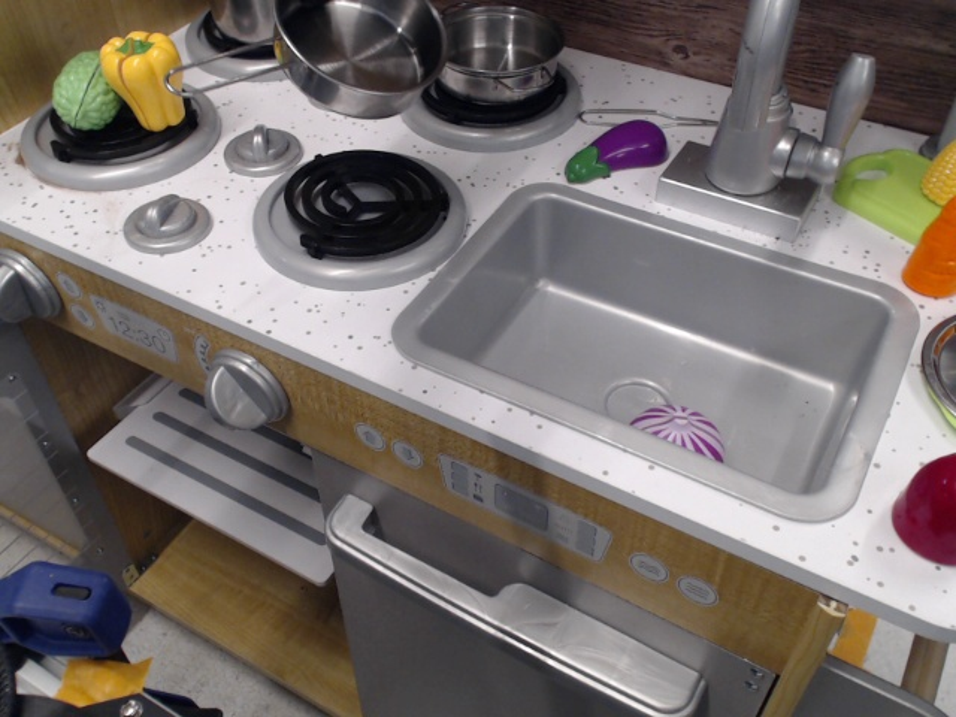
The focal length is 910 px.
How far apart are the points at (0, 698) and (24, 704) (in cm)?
0.8
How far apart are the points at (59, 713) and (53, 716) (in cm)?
0.2
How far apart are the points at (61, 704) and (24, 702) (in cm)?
1.1
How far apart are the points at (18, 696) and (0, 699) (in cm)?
0.5
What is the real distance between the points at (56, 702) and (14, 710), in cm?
1.2
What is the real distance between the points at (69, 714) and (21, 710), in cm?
1.4
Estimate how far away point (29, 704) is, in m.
0.260
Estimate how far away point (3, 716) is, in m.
0.257
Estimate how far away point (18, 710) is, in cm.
25.8
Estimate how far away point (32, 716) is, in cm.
25.7
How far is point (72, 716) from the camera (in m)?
0.257
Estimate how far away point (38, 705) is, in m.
0.259
